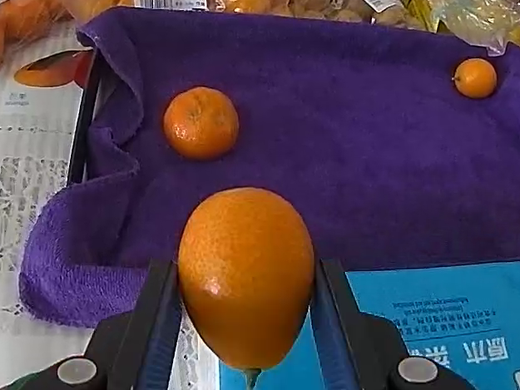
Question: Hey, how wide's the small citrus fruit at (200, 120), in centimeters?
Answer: 4.1 centimeters

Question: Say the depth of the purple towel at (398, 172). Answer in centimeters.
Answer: 31.3 centimeters

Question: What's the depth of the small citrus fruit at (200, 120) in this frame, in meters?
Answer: 0.280 meters

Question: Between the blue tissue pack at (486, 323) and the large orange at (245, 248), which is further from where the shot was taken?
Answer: The blue tissue pack

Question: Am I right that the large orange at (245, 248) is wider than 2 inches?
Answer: No

